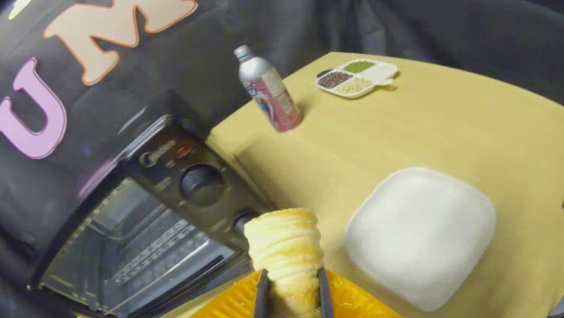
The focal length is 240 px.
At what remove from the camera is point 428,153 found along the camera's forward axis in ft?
0.860

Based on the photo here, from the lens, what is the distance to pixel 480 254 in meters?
0.148

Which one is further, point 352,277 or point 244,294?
point 352,277

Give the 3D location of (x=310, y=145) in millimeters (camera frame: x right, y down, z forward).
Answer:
(44, -24, 378)

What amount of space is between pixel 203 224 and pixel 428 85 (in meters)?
0.427

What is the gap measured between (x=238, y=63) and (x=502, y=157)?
25.35 inches

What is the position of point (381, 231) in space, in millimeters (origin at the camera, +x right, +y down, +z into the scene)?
(99, 81, 215)

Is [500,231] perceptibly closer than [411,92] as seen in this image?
Yes

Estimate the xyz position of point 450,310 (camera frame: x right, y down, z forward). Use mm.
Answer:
(148, 149, 131)

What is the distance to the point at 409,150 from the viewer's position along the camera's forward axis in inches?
11.02

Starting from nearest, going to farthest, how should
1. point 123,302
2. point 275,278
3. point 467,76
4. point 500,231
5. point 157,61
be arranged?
point 275,278
point 500,231
point 123,302
point 467,76
point 157,61

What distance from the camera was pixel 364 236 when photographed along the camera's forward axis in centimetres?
22.0

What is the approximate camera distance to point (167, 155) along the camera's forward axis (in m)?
0.163

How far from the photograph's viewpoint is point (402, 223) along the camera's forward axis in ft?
0.689

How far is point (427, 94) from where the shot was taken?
1.119 ft

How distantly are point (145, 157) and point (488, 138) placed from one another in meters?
0.377

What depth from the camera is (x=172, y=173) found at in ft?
0.559

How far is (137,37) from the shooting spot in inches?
18.05

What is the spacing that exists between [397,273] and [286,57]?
0.686m

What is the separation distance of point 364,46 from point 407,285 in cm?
86.7

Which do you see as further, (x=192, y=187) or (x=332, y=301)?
(x=192, y=187)

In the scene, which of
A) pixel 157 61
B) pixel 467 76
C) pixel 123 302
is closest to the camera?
pixel 123 302

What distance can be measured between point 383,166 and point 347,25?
0.687m
